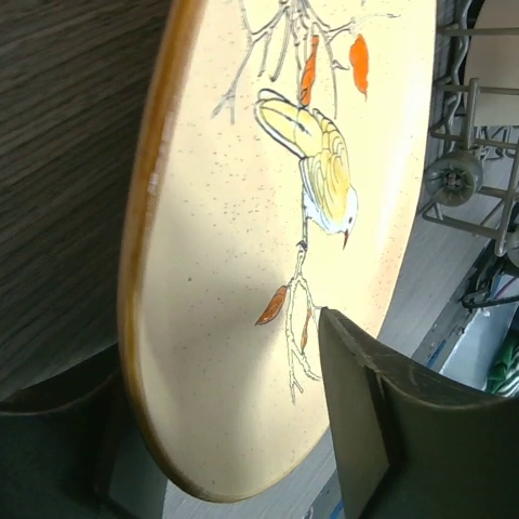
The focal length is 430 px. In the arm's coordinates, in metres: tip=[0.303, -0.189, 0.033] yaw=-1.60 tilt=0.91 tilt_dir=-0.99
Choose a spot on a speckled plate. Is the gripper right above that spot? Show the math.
Speckled plate: at (325, 97)
Spot straight below the gripper: (251, 313)
Error right in the image ≈ 0.033 m
Error up in the image ≈ 0.071 m
Image right, in the arm's axes = (cos(yaw), sin(yaw)) = (cos(-1.60), sin(-1.60)) = (-0.029, -1.000)
Image up, in the arm's axes = (-sin(yaw), cos(yaw)) = (1.000, -0.029)
Move = error right · image right + error up · image up = 0.033 · (-0.029, -1.000) + 0.071 · (1.000, -0.029) = (0.070, -0.035) m
Target = tip + move = (0.303, -0.189) + (0.070, -0.035) = (0.373, -0.224) m
Length of the move = √(0.070² + (-0.035)²) = 0.078 m
Lined up (within 0.02 m)? 0.078 ≥ 0.02, so no
